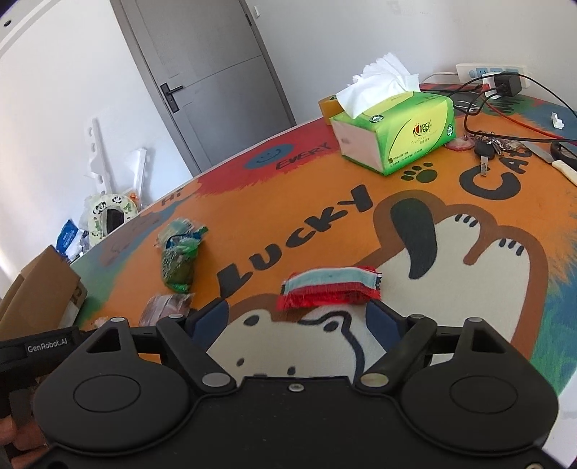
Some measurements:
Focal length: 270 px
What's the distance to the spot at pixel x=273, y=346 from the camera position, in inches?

Depth: 6.2in.

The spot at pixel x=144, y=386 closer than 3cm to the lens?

No.

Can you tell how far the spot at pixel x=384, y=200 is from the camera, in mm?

About 235mm.

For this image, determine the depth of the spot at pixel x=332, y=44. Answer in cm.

Close to 91.2cm.

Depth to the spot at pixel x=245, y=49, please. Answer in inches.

58.3in from the camera.

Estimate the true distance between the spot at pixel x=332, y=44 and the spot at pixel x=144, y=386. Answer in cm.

Estimated: 122.4cm.

